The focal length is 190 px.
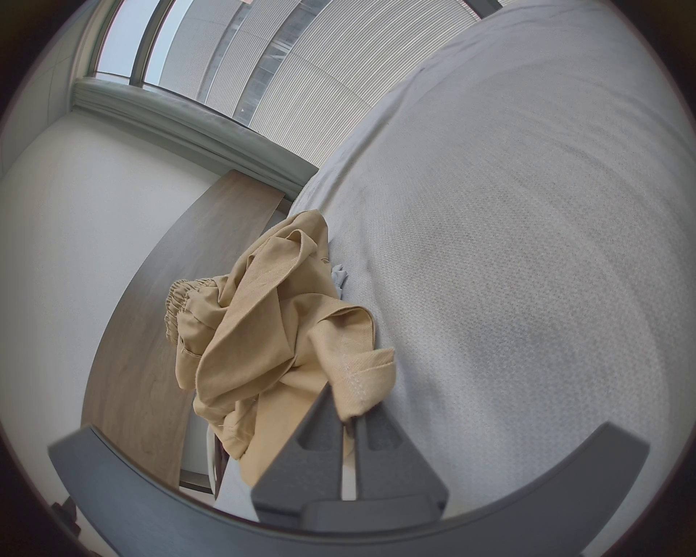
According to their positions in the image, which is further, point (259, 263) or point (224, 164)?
point (224, 164)

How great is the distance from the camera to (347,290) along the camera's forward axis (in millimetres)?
168

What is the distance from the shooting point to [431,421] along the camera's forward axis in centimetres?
6.3

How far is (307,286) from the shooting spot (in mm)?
138

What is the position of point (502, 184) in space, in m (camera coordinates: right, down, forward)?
(0.085, -0.051, 0.077)

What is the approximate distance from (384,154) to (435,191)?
16.4cm

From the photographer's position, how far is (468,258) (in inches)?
3.23

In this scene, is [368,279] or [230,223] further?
[230,223]

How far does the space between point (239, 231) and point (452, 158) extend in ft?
3.051

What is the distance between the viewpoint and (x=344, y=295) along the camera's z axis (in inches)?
6.69

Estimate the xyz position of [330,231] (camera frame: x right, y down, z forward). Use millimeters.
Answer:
(-24, -70, 274)

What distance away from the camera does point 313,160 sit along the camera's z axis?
39.44 inches

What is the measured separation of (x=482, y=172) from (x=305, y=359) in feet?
0.537

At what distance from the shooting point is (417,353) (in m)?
0.084

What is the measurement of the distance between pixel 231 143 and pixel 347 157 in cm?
83.5

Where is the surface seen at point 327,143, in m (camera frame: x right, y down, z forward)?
(-0.105, -0.763, 0.921)

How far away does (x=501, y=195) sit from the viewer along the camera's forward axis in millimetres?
76

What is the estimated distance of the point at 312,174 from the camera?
100.7 cm

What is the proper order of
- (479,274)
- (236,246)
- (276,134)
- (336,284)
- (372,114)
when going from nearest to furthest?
(479,274), (336,284), (372,114), (236,246), (276,134)

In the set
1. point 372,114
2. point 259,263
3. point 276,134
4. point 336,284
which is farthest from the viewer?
point 276,134

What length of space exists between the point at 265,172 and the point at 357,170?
36.97 inches

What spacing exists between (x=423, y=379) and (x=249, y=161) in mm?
1244

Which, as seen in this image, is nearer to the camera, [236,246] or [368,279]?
[368,279]
